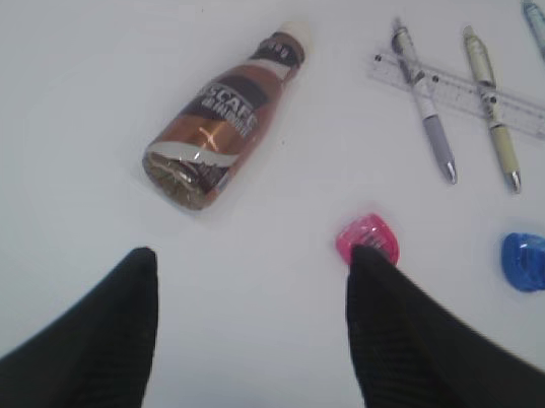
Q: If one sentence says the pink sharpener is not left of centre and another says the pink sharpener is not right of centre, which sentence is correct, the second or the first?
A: The first.
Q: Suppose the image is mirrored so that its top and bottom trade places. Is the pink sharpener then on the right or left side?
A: Right.
